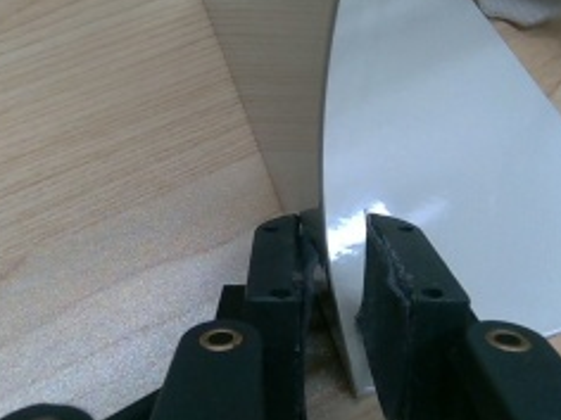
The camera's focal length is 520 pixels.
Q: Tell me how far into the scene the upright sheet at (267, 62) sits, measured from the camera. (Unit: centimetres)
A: About 10.1 cm.
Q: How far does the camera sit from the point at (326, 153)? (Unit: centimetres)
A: About 12.4 cm.
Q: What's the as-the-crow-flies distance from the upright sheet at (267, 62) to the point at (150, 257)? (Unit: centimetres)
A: About 5.0 cm.
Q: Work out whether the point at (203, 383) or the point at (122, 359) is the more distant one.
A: The point at (122, 359).
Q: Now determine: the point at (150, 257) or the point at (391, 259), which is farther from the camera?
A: The point at (150, 257).
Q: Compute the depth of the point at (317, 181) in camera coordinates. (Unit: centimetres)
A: About 8.8 cm.
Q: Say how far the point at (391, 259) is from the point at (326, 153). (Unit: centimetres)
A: About 4.7 cm.
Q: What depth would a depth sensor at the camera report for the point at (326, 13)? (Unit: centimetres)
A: About 7.2 cm.
